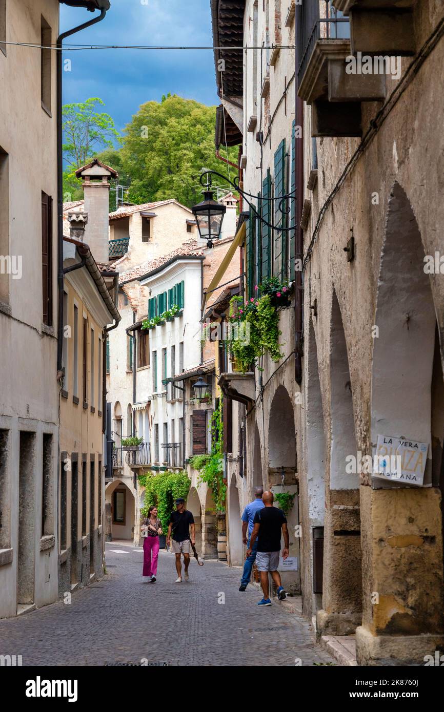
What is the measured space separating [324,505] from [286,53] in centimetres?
694

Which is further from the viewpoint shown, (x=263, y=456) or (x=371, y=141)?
(x=263, y=456)

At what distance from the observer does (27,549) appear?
13.5 m

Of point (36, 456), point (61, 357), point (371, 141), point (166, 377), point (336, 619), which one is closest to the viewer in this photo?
point (371, 141)

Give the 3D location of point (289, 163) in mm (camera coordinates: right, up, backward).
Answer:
(963, 2730, -14516)

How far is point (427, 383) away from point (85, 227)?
22.2 meters

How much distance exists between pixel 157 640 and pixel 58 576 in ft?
20.5

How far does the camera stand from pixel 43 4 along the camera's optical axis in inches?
600

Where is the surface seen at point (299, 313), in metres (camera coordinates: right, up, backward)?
(0.94, 0.51, -12.42)

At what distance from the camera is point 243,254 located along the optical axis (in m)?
23.0

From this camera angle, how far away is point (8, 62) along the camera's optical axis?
12688mm

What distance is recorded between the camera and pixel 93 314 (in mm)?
22875

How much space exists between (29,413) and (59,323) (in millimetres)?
2770

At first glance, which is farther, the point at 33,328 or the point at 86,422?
the point at 86,422

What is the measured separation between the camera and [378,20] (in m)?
5.19

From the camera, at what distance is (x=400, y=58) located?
5598 mm

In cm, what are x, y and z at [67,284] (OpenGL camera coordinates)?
(-269, 125, -1780)

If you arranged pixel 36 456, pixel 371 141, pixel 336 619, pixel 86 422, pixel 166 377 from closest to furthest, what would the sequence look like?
pixel 371 141 < pixel 336 619 < pixel 36 456 < pixel 86 422 < pixel 166 377

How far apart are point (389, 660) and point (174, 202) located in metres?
51.7

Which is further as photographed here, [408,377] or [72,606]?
[72,606]

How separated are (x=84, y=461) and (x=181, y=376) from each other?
64.9 feet

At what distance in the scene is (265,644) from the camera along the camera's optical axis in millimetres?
9492

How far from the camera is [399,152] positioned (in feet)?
18.7
